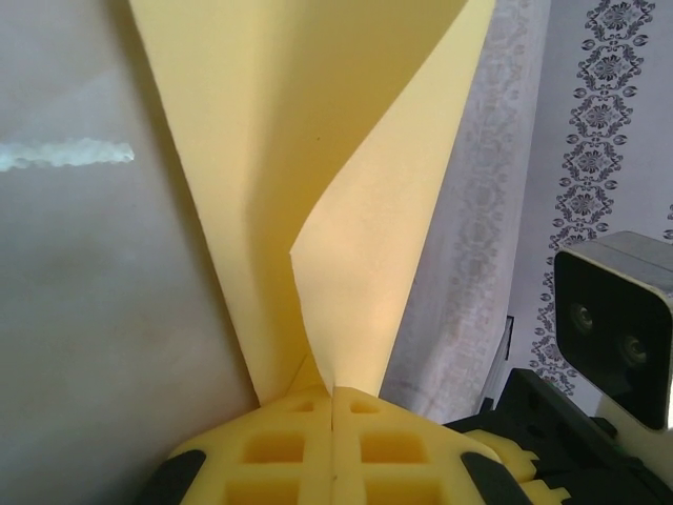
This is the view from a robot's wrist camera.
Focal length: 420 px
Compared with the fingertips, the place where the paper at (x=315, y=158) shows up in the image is higher.
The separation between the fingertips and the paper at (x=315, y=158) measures 5.5 centimetres.
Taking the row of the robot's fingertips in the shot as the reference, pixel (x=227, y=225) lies above it.
